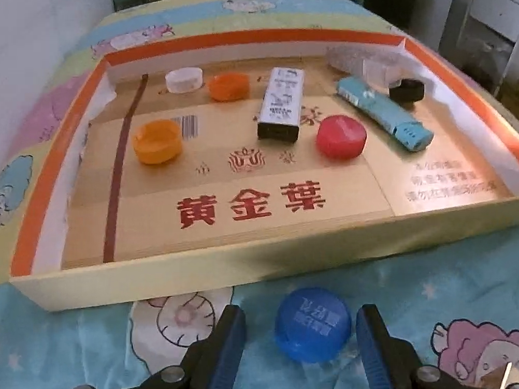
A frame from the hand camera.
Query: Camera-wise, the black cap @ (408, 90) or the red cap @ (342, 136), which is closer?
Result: I'd say the red cap.
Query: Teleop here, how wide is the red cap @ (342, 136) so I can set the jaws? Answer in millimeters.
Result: That'd be about 29 mm.
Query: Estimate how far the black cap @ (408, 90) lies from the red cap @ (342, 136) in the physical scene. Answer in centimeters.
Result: Roughly 9.5 cm.
